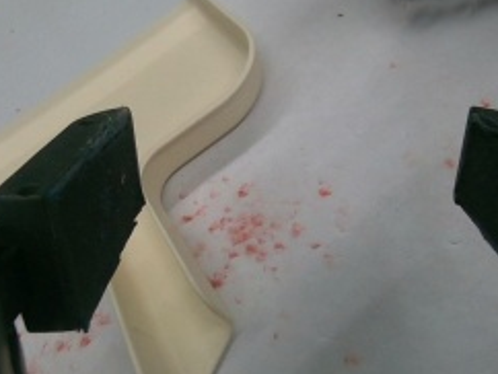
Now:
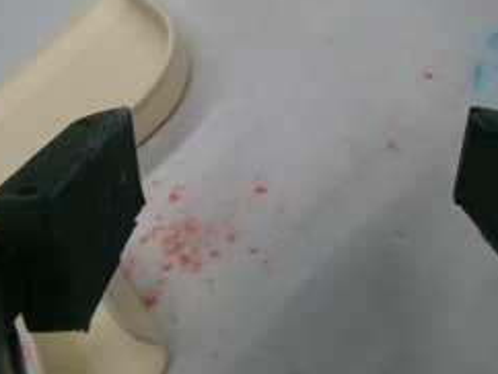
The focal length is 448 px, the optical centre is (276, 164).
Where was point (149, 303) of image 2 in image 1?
[215, 284]
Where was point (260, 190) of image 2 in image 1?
[323, 193]
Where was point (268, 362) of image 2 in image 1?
[325, 346]
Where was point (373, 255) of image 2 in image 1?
[428, 258]
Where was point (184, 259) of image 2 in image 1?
[249, 249]
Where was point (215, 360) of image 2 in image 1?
[275, 340]
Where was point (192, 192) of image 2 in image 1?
[259, 189]
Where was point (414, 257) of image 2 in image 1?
[467, 263]
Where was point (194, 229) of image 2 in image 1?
[260, 222]
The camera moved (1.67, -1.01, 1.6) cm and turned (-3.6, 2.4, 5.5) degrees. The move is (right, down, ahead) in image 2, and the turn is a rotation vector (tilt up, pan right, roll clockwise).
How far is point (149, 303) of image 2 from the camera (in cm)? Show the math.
Match in image 1: (215, 284)
Lens distortion: small
With the camera's turn undone = (215, 284) rotated by (3.6, -2.4, -5.5) degrees = (207, 261)
Shift in x = 207 - 149 = 58 px
Pixels from centre = 207 - 276 = -69 px
Depth = (focal length * move right - pixels from centre * move ahead) / shift = (448 * 1.67 - (-69) * 1.6) / 58 = (748.16 - (-110.4)) / 58 = 858.56 / 58 = 14.8 cm
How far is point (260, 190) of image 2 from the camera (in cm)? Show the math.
Match in image 1: (323, 193)
Lens distortion: small
With the camera's turn undone = (323, 193) rotated by (3.6, -2.4, -5.5) degrees = (305, 161)
Shift in x = 305 - 260 = 45 px
Pixels from centre = 305 - 276 = 29 px
Depth = (focal length * move right - pixels from centre * move ahead) / shift = (448 * 1.67 - 29 * 1.6) / 45 = (748.16 - 46.4) / 45 = 701.76 / 45 = 15.6 cm
